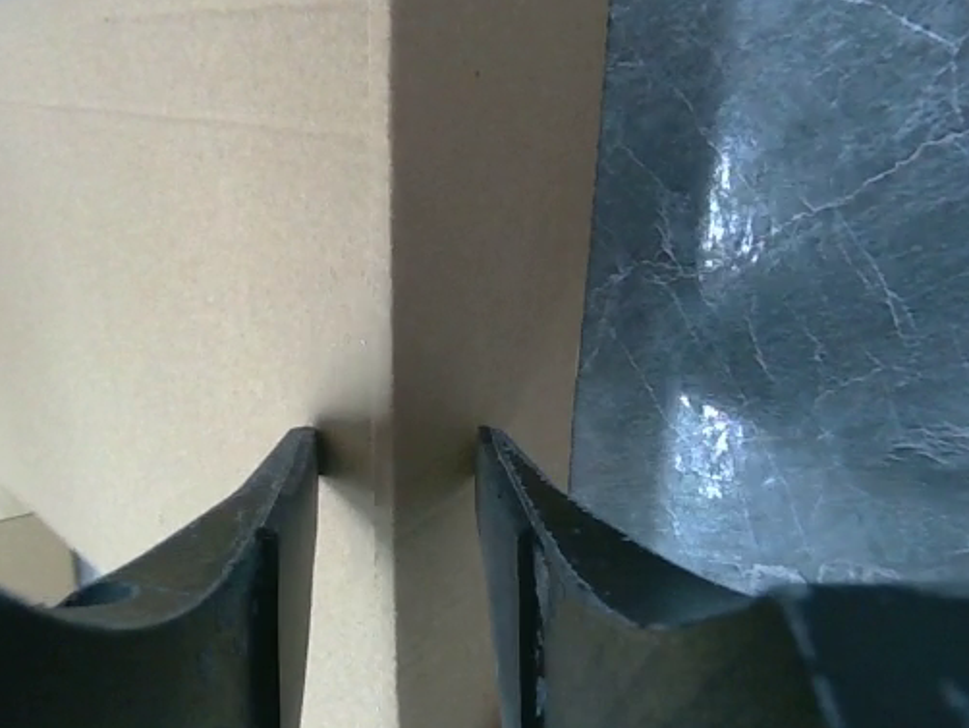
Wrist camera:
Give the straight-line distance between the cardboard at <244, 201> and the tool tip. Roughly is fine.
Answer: Around 55 mm.
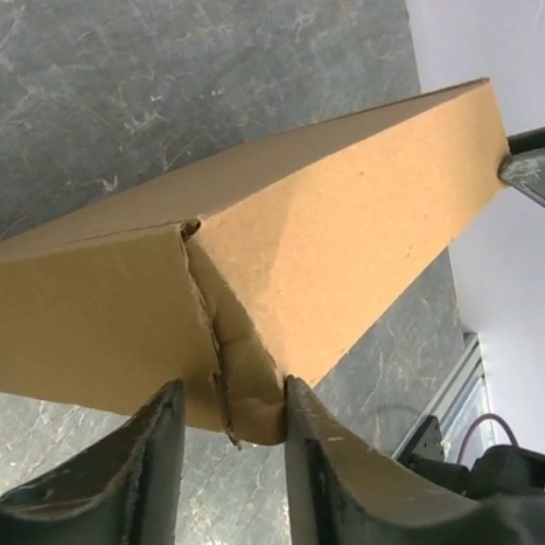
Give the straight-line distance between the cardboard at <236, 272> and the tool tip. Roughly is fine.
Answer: Around 34 mm.
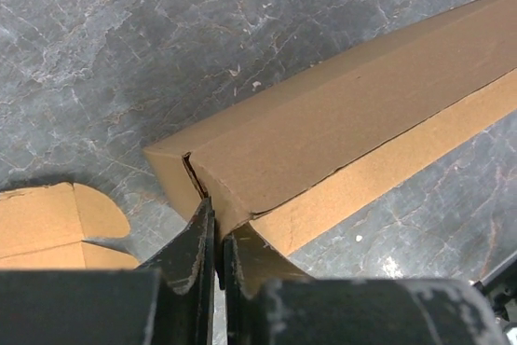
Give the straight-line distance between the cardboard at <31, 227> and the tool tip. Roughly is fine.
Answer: Around 208 mm.
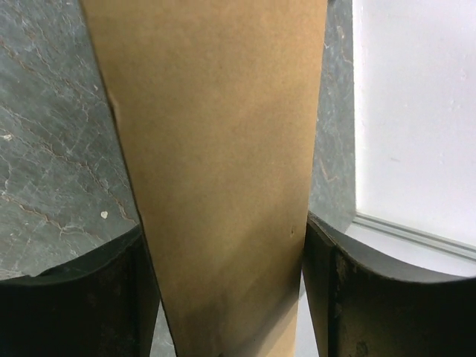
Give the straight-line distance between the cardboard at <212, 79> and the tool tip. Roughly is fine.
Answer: Around 92 mm.
